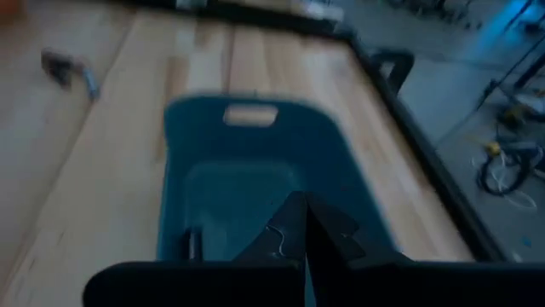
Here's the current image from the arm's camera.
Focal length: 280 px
So is the teal bin at 247,171 left of the fingers, or right of them?
=> left
What move in the plane perpendicular to the gripper's axis makes the tool tip face the battery at 192,243 head-on, in inches? No need to be exact. Just the number. Positive means left and up.
=> +3, -3
How much approach distance remains between the fingertips and the teal bin at 247,171, in inches? No need to be exact. Just the number.
=> 6
What's the depth to the battery at 192,243, in inches? No need to be exact. Just the number.
=> 8
